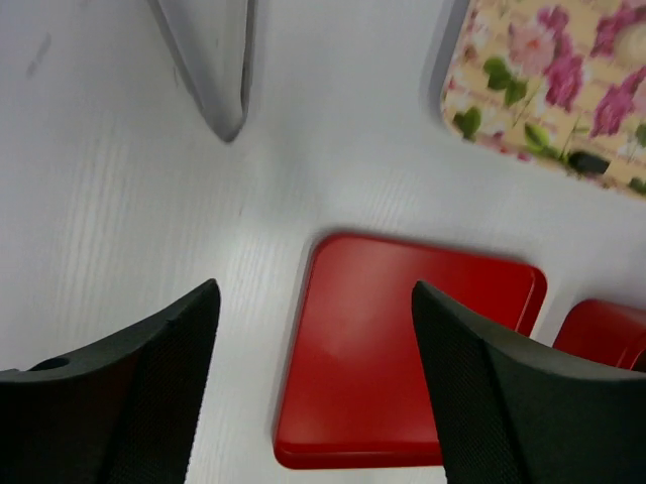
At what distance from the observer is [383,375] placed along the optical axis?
0.994 feet

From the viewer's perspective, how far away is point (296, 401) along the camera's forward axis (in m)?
0.29

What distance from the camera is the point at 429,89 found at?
0.25 meters

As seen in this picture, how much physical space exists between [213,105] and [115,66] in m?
0.05

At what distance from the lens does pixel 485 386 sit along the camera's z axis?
8.6 cm

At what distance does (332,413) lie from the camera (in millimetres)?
302

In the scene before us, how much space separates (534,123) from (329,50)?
148mm

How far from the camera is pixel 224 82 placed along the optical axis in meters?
0.22

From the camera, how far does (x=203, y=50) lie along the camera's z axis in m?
0.21

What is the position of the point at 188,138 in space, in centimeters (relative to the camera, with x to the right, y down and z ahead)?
(-7.7, -6.0, 22.3)

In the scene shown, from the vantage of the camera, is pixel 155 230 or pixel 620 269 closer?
pixel 155 230

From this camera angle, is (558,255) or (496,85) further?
(558,255)

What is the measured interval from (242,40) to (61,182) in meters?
0.13

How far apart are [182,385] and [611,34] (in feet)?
1.07

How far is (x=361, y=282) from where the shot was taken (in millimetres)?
275

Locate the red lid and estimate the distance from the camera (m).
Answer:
(404, 362), 0.304 m

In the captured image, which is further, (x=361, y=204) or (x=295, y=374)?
(x=295, y=374)

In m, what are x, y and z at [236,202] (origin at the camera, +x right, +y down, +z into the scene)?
(-0.053, -0.025, 0.240)
